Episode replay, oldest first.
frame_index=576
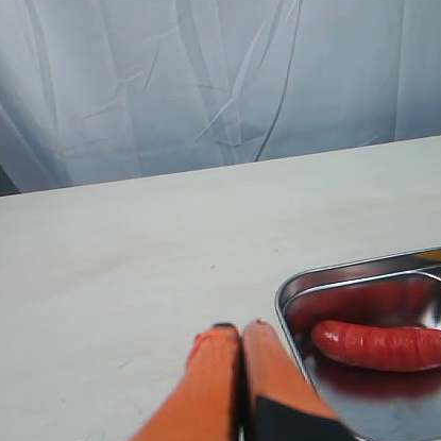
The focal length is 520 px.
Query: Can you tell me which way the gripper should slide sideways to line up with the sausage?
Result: right
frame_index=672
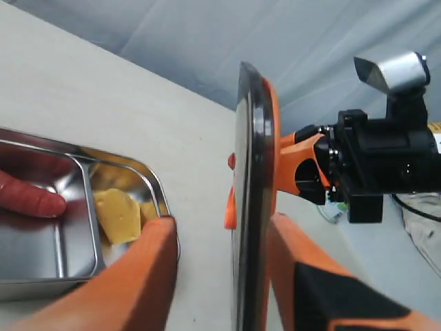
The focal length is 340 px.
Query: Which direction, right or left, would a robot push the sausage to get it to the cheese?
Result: right
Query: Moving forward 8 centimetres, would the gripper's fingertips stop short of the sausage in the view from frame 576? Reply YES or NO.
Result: YES
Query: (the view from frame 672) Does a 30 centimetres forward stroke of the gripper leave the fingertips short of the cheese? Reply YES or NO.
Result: NO
